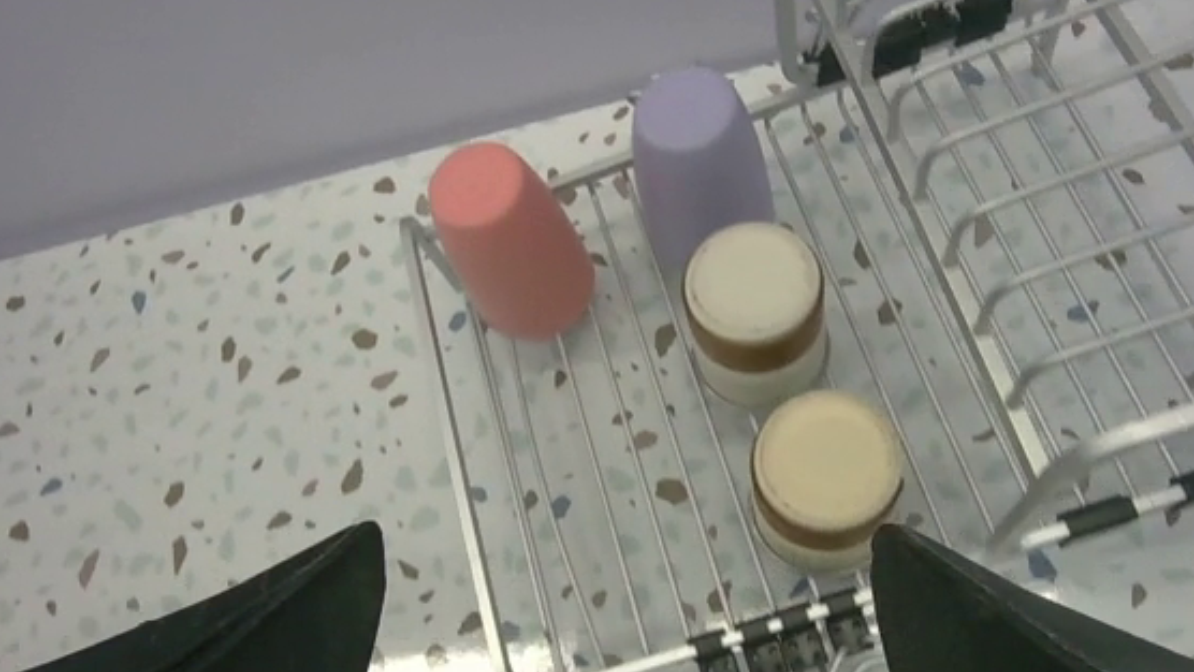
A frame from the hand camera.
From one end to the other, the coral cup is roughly 12 cm.
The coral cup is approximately 7 cm in width.
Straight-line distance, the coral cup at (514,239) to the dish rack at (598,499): 17 cm.
